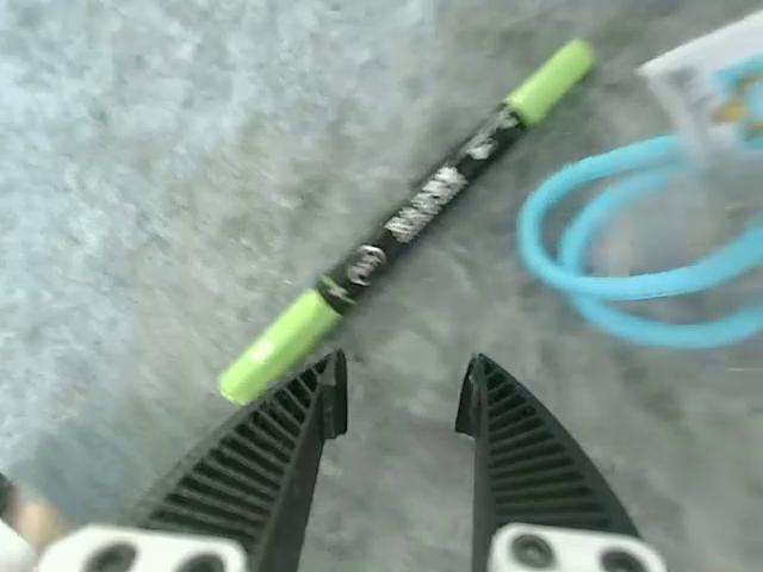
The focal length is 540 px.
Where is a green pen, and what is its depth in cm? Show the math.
Location: (314, 315)
Opposite edges: (229, 400), (585, 43)
Size in the image = √((585 - 229)² + (400 - 43)²) = 504 px
Physical size ≈ 14.3 cm
Depth = focal length × physical size / size in the image = 540 × 14.3 / 504 = 15.3 cm
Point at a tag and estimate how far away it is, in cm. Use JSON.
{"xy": [708, 104], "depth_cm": 14.7}
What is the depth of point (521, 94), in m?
0.151
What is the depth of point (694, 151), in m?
0.149
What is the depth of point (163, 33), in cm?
17.5
